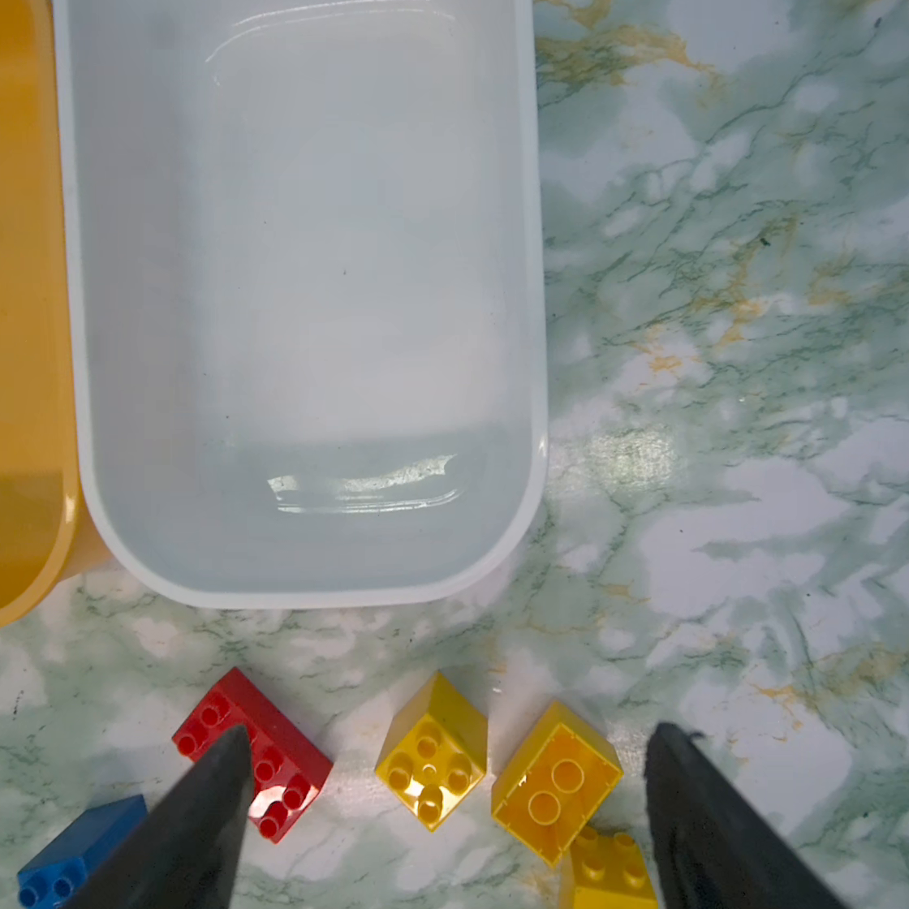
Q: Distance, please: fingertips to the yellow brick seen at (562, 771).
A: Estimated at 2.3 centimeters.
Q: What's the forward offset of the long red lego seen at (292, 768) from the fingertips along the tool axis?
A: Roughly 9.0 centimeters.
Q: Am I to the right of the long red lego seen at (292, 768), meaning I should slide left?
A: Yep.
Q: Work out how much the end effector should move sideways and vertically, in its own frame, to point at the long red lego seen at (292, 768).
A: It's 6.4 centimeters to the left and 13.4 centimeters down.
